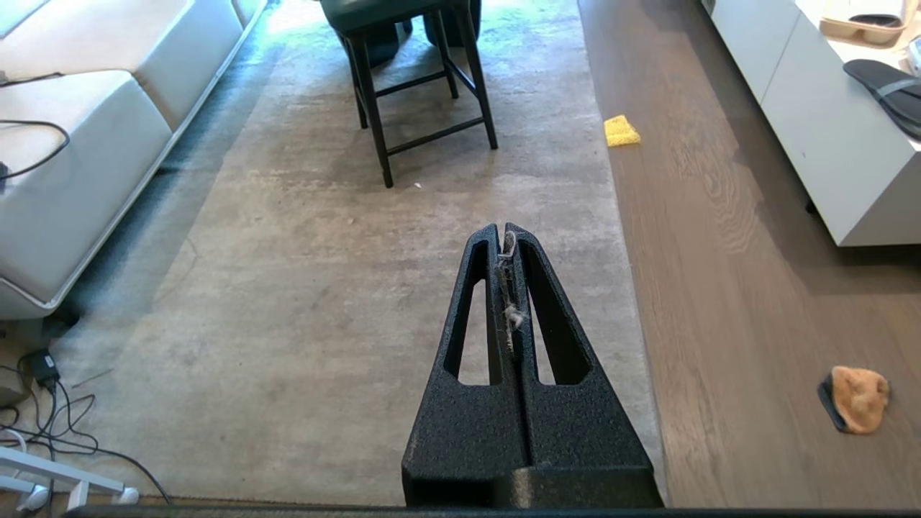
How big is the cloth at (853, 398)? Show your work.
Actual size: about 14.0 cm
Endpoints: (849, 433), (857, 368)
Apparent size = sqrt((857 - 849)^2 + (433 - 368)^2) = 65 px
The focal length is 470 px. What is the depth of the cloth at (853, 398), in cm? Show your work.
Depth = focal length * actual size / apparent size = 470 * 14.0 / 65 = 101.2 cm
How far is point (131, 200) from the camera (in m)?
1.560
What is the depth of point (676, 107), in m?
1.701
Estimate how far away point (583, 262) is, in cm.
133.2
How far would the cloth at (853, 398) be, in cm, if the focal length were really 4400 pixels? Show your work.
Depth = focal length * actual size / apparent size = 4400 * 14.0 / 65 = 947.7 cm
